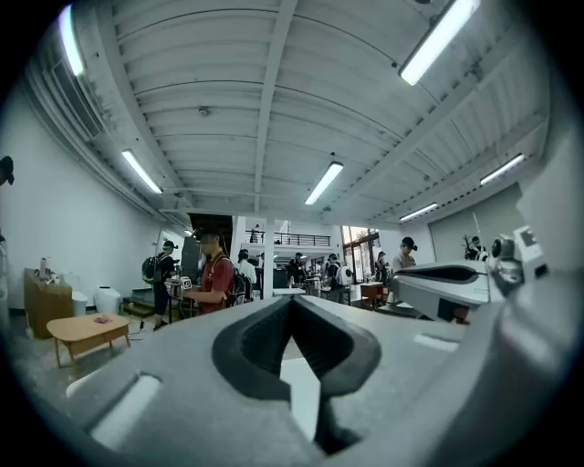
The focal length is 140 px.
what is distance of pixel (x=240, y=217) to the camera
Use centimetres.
386.4 cm
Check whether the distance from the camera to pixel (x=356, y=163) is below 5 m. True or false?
true
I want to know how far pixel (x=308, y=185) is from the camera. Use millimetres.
2906 mm
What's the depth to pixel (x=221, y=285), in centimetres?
99.6 cm
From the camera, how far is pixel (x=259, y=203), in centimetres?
358.4 cm
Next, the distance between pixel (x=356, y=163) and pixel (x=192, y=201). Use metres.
3.904 m
